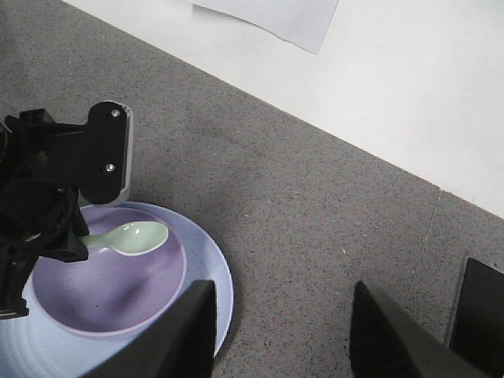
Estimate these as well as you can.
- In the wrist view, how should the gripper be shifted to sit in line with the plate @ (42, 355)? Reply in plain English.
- For the TCP to aim directly at the plate @ (42, 355), the required in-plane correction is 215 mm left and 200 mm down.
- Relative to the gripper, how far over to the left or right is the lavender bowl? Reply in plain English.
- Relative to the jaws, the side-to-side position of the lavender bowl is 173 mm left.
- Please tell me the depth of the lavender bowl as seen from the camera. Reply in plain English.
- The camera sees the lavender bowl at a depth of 445 mm.
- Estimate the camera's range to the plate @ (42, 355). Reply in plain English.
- The scene depth at the plate @ (42, 355) is 398 mm.
